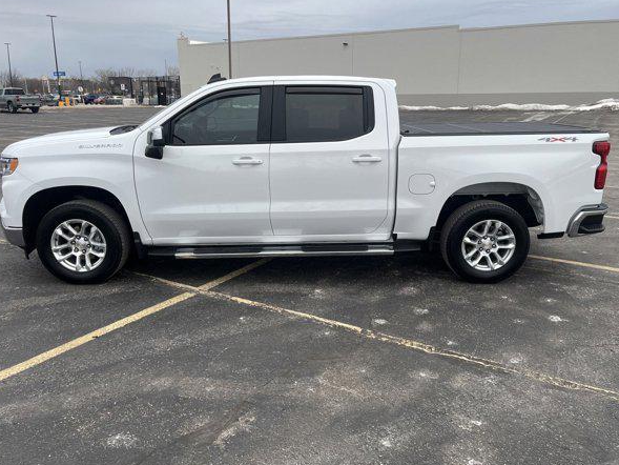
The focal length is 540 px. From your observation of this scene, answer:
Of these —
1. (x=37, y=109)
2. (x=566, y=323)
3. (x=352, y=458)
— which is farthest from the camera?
(x=37, y=109)

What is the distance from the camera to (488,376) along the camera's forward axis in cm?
362

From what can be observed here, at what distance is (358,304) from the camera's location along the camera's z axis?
4.80m

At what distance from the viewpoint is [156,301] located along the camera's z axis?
4880 mm

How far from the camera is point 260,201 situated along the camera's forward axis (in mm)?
4971

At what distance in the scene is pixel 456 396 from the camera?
3388 mm

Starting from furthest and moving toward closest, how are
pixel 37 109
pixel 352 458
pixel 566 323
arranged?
pixel 37 109
pixel 566 323
pixel 352 458

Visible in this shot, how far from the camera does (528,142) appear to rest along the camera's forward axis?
4.95m

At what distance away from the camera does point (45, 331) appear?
14.0 ft

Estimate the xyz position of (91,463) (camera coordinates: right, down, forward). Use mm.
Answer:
(-1125, 1192, 2780)

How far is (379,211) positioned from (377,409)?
7.24ft

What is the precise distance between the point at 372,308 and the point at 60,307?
9.04 feet

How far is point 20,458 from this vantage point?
2.82m

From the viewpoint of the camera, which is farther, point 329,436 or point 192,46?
point 192,46

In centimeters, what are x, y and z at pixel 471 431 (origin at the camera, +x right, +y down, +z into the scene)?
(91, 112, 304)

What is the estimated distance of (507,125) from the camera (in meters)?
5.66

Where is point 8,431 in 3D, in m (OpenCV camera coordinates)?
(-1.70, 1.12, 3.03)

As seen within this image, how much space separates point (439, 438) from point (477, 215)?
8.66 ft

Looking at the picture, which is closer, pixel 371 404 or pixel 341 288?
pixel 371 404

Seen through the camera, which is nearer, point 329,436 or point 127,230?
point 329,436

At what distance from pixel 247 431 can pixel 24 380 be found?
164 centimetres

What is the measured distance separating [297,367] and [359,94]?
2.67 meters

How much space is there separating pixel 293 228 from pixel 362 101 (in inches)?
53.7
